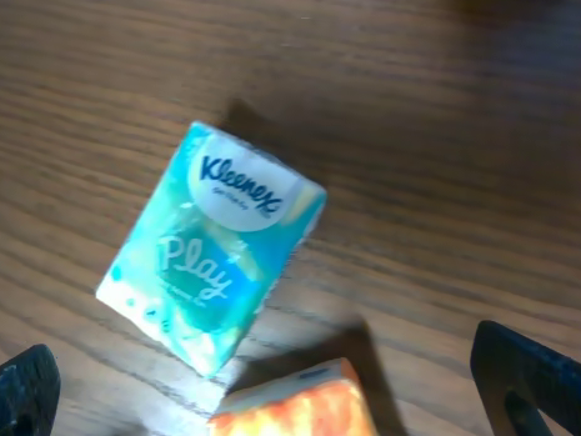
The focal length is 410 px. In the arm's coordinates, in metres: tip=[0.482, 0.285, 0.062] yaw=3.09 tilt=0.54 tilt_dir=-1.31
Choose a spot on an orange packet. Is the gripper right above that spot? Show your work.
Orange packet: pixel (300, 405)
Spot straight below the gripper: (282, 325)
Gap right in the image ~ 0.008 m
Gap up in the image ~ -0.021 m
Image right, in the arm's axes = (cos(yaw), sin(yaw)) = (cos(3.09), sin(3.09)) = (-0.999, 0.052)
Image up, in the arm's axes = (-sin(yaw), cos(yaw)) = (-0.052, -0.999)
Move = gap right * image right + gap up * image up = 0.008 * (-0.999, 0.052) + (-0.021) * (-0.052, -0.999) = (-0.007, 0.021) m
New position = tip + move = (0.482, 0.285) + (-0.007, 0.021) = (0.475, 0.306) m
Distance to move = sqrt((-0.007)**2 + 0.021**2) = 0.022 m
Lined up (within 0.02 m)? 0.022 >= 0.02, so no
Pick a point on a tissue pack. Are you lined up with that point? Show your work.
Tissue pack: pixel (214, 260)
Spot straight below the gripper: (282, 325)
Gap right in the image ~ -0.019 m
Gap up in the image ~ 0.025 m
Image right, in the arm's axes = (cos(yaw), sin(yaw)) = (cos(3.09), sin(3.09)) = (-0.999, 0.052)
Image up, in the arm's axes = (-sin(yaw), cos(yaw)) = (-0.052, -0.999)
Move = gap right * image right + gap up * image up = -0.019 * (-0.999, 0.052) + 0.025 * (-0.052, -0.999) = (0.018, -0.026) m
New position = tip + move = (0.482, 0.285) + (0.018, -0.026) = (0.500, 0.259) m
Distance to move = sqrt(0.018**2 + (-0.026)**2) = 0.032 m
Lined up (within 0.02 m)? 0.032 >= 0.02, so no
